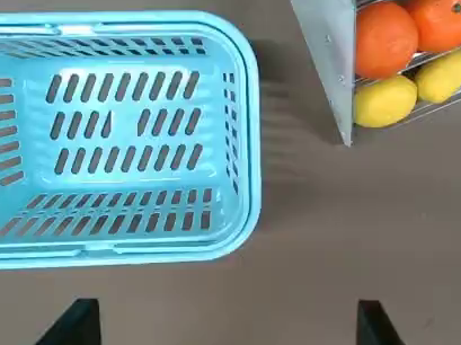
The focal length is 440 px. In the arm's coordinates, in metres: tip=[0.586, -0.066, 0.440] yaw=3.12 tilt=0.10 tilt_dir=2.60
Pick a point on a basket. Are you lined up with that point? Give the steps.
Basket: at (77, 254)
Going straight down, the gripper lands at: (225, 148)
Error right in the picture ≈ -0.144 m
Error up in the picture ≈ -0.080 m
Picture right, in the arm's axes = (cos(yaw), sin(yaw)) = (cos(3.12), sin(3.12)) = (-1.000, 0.022)
Picture up, in the arm's axes = (-sin(yaw), cos(yaw)) = (-0.022, -1.000)
Move = error right × picture right + error up × picture up = -0.144 × (-1.000, 0.022) + (-0.080) × (-0.022, -1.000) = (0.146, 0.077) m
Goal = tip + move = (0.586, -0.066) + (0.146, 0.077) = (0.732, 0.011) m
Length of the move = √(0.146² + 0.077²) = 0.165 m
Lined up (within 0.02 m)? 0.165 ≥ 0.02, so no
